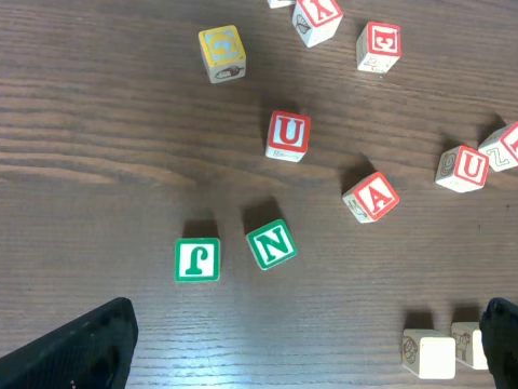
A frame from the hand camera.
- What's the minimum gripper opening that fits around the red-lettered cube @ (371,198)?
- approximately 3.7 cm
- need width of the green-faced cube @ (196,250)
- approximately 3.1 cm
